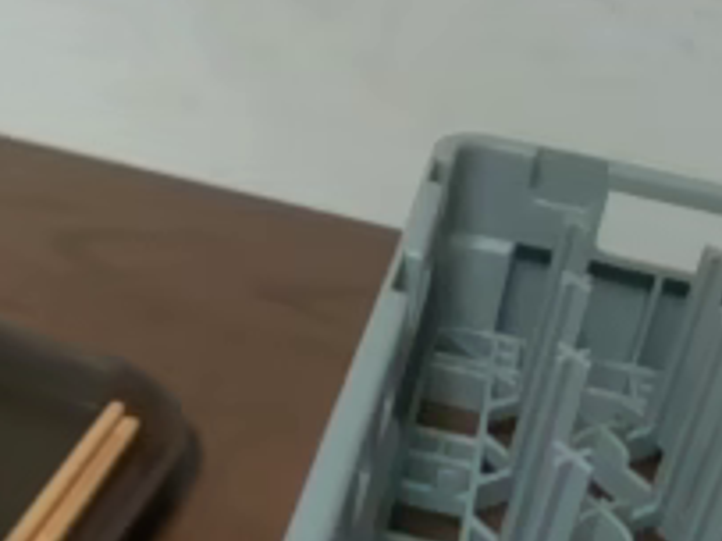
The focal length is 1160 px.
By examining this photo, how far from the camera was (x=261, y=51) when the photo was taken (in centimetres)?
60.5

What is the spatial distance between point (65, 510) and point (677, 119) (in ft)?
1.19

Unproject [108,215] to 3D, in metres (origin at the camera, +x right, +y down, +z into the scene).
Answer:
(-0.126, -0.027, 0.579)

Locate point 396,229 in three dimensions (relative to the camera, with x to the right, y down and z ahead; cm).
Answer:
(1.9, -2.1, 62.0)

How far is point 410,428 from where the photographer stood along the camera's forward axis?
42.8 centimetres

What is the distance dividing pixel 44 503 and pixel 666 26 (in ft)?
1.22

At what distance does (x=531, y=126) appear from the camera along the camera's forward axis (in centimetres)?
59.1

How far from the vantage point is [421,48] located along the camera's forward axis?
587 millimetres

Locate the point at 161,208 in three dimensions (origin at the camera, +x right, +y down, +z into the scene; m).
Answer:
(-0.102, -0.031, 0.594)

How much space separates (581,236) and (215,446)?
0.17m

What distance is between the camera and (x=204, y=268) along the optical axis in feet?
1.78

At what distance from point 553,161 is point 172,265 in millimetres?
185

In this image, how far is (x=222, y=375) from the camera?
461 millimetres

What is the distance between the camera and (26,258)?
1.713 feet

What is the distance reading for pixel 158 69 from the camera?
2.031 ft

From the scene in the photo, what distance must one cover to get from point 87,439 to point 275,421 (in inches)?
3.19

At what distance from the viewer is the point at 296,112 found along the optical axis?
0.61 meters
